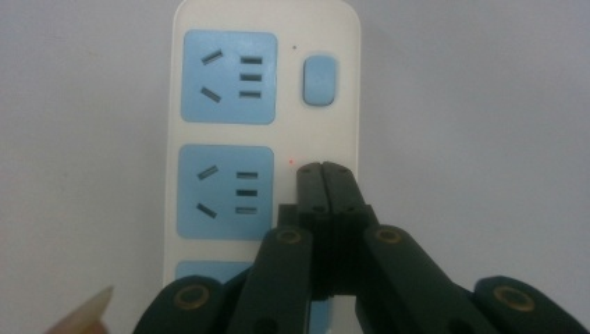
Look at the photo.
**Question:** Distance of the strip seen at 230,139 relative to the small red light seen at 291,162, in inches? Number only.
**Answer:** 1

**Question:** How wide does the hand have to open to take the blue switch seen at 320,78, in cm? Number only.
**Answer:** 1

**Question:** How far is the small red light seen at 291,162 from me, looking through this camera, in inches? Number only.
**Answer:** 4

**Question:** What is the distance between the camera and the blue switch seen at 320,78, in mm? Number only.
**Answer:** 110

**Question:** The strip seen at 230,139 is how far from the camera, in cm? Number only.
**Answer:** 11

